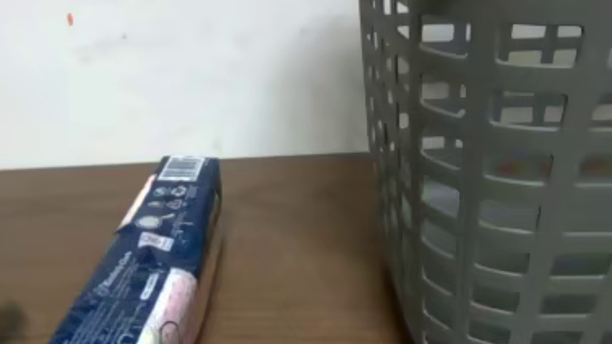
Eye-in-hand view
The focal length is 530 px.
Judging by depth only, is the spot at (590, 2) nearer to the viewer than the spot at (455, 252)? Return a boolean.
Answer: True
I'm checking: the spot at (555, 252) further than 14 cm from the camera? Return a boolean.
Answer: True
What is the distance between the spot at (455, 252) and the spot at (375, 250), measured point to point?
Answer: 21.8 cm.
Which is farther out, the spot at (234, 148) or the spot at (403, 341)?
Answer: The spot at (234, 148).
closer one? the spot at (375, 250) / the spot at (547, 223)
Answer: The spot at (547, 223).
